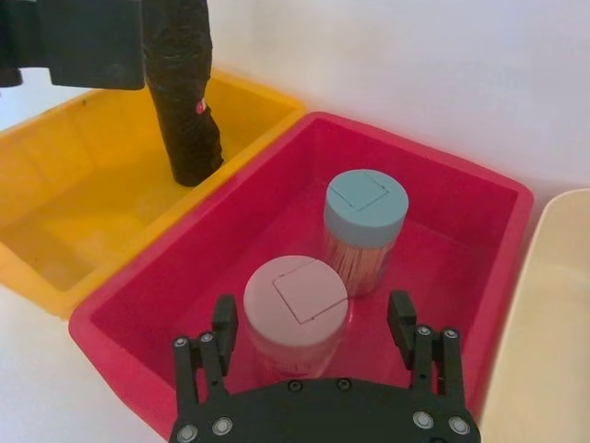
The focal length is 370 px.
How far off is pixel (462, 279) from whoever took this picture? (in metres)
0.276 metres or so.

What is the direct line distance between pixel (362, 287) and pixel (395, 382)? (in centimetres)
Close to 6.3 centimetres.

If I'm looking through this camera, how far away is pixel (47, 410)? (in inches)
About 8.4 inches from the camera.

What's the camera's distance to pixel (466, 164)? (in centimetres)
26.3 centimetres, roughly.

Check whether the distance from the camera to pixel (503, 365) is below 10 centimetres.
nope

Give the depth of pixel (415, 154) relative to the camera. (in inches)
Its depth is about 10.7 inches.

